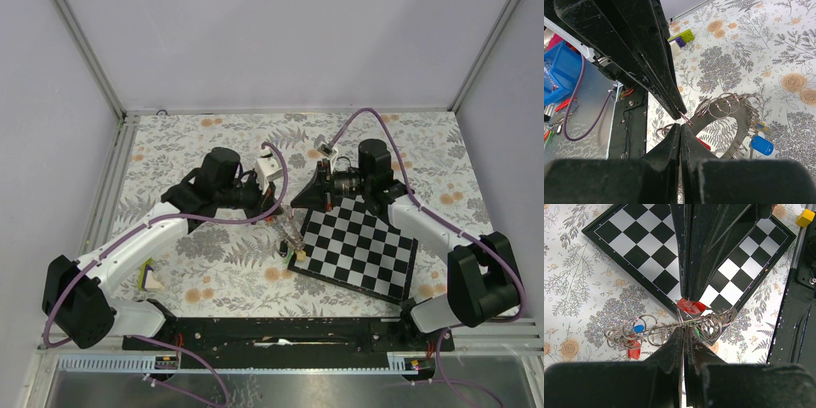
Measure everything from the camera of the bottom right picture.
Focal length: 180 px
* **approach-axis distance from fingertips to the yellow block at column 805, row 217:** 35 centimetres
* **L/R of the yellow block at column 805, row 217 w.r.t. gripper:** right
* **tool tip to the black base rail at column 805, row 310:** 36 centimetres
